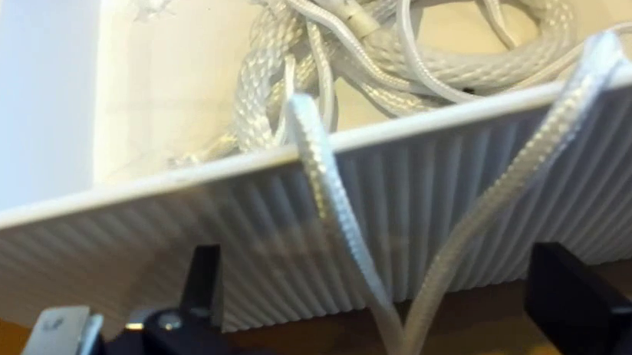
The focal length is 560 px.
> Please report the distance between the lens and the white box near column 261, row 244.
171 mm.
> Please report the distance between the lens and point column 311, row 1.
340 mm.
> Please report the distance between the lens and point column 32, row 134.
273 mm.
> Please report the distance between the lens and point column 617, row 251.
251 mm.
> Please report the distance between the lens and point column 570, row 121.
128 mm.
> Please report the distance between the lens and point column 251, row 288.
209 mm.
